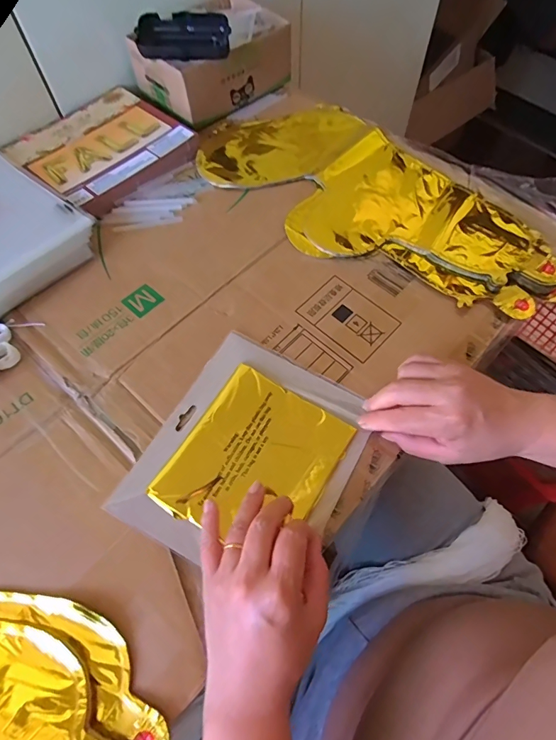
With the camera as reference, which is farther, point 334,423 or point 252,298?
point 252,298

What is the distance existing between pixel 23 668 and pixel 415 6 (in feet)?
4.57

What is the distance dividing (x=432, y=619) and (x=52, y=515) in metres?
0.34

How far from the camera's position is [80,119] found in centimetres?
58.6

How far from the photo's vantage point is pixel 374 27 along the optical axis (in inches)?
41.48

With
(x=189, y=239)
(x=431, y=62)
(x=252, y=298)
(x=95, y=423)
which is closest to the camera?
(x=95, y=423)

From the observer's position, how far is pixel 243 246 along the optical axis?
0.47 metres

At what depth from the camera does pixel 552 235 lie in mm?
483

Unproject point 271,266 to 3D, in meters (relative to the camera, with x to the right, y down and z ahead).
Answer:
(-0.007, -0.112, 0.451)

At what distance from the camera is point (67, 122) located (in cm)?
57.9

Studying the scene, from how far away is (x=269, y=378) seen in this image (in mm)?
387

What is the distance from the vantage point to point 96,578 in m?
0.31

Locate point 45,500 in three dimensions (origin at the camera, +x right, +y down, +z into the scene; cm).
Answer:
(-19.1, 10.7, 33.5)

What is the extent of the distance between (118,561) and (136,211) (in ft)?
1.27

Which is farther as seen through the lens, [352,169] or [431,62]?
[431,62]

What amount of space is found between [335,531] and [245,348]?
18.8cm

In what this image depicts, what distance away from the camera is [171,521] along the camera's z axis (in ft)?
1.07

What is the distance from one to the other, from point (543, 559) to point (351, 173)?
0.66 meters

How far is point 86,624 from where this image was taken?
0.942 feet

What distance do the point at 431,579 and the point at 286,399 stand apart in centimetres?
23.5

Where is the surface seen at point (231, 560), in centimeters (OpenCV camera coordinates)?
(-3.2, 13.4, 28.0)

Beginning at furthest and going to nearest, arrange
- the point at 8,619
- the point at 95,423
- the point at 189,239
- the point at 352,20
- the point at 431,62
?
the point at 431,62 → the point at 352,20 → the point at 189,239 → the point at 95,423 → the point at 8,619

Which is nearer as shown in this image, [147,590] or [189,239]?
[147,590]
